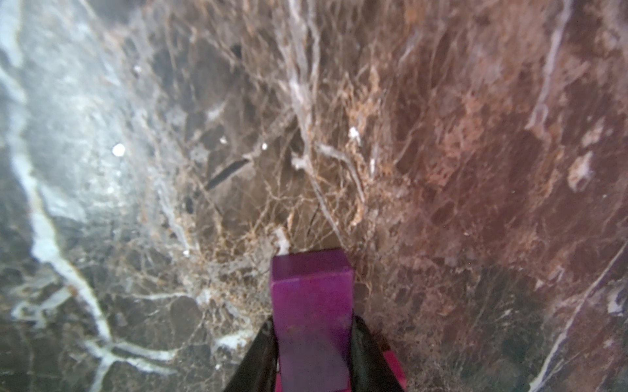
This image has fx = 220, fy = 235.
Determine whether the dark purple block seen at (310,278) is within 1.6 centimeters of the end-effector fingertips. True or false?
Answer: False.
